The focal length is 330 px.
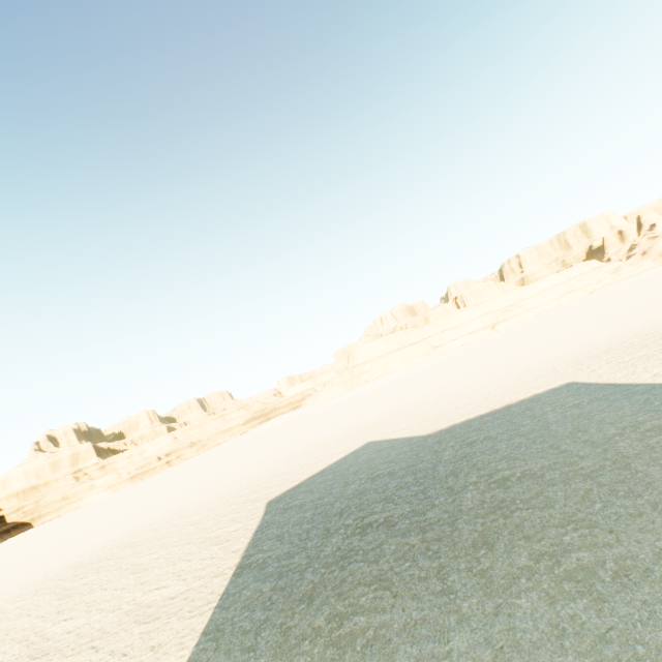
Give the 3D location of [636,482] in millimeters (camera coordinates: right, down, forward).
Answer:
(5743, 2847, 6219)

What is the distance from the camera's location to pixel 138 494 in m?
44.4

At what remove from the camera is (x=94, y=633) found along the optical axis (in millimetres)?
9180

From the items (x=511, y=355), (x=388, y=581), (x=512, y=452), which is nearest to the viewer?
(x=388, y=581)

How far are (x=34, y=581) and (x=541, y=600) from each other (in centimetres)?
2600

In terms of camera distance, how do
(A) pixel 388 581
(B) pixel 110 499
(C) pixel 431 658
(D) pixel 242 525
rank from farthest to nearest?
(B) pixel 110 499 → (D) pixel 242 525 → (A) pixel 388 581 → (C) pixel 431 658

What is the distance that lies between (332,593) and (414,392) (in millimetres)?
27108

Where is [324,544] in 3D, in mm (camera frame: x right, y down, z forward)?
(-180, 5707, 8844)

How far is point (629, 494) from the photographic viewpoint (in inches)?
235

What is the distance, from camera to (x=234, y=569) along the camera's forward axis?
9.59 metres

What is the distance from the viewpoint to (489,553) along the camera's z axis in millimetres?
5934

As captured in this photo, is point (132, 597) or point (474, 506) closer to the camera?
point (474, 506)

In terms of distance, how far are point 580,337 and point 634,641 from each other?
85.4ft

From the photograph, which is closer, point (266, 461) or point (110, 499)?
point (266, 461)

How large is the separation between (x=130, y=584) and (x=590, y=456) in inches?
595

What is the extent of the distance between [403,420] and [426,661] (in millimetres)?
16945

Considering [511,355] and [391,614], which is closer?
[391,614]

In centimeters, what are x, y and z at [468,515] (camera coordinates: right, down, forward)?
(307, 414, 742)

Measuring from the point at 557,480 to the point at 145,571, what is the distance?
14405 millimetres

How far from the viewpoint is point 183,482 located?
37.0m

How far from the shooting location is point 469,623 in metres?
4.71

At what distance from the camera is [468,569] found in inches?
227

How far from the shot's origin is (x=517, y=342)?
38812 mm
